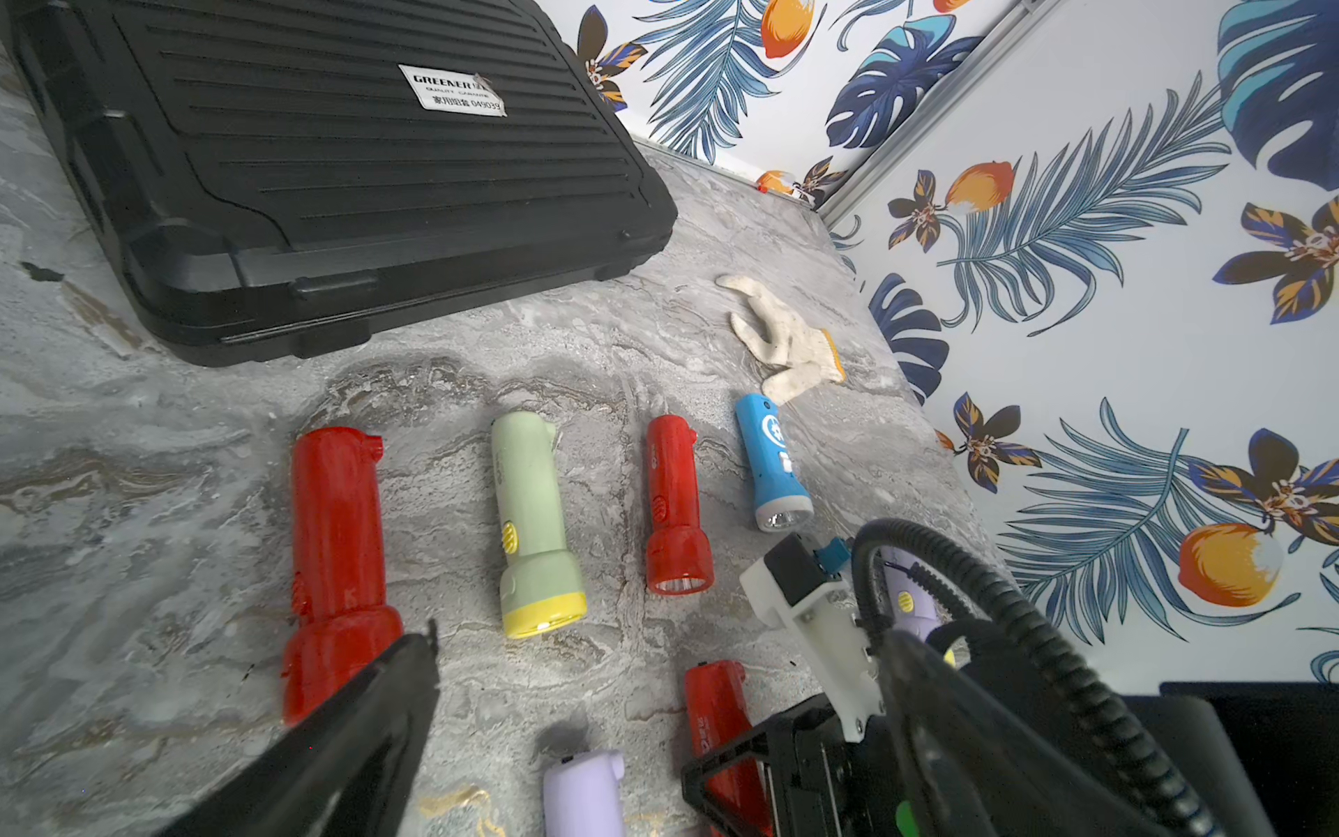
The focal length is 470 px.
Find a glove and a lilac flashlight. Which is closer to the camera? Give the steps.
Glove: at (802, 347), depth ≈ 54.4 cm
Lilac flashlight: at (583, 809), depth ≈ 22.3 cm
Compare the depths: 22.3 < 54.4
Closer: lilac flashlight
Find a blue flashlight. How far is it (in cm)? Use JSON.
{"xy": [783, 507], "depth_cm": 37.8}
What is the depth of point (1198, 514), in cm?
52.0
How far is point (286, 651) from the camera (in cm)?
19.6
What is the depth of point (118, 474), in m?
0.214
